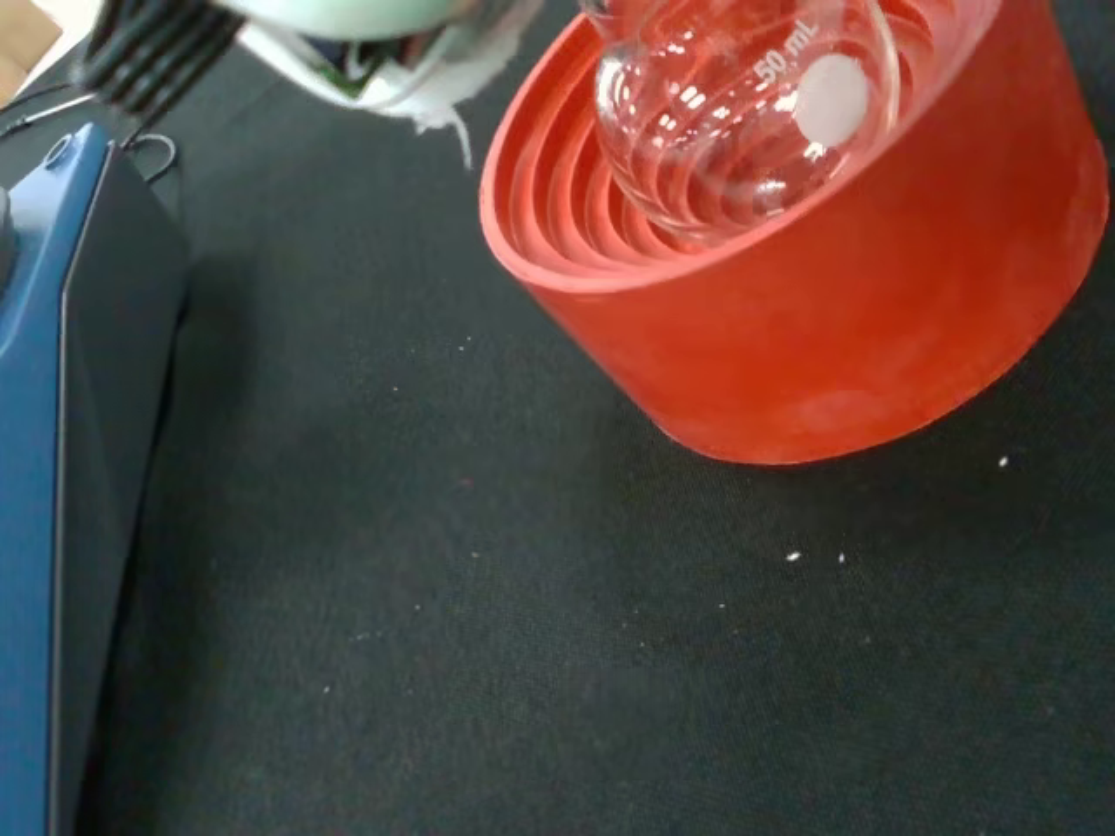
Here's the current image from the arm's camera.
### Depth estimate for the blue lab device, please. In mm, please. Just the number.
320

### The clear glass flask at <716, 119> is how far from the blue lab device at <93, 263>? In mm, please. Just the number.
227

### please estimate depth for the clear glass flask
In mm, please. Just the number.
163

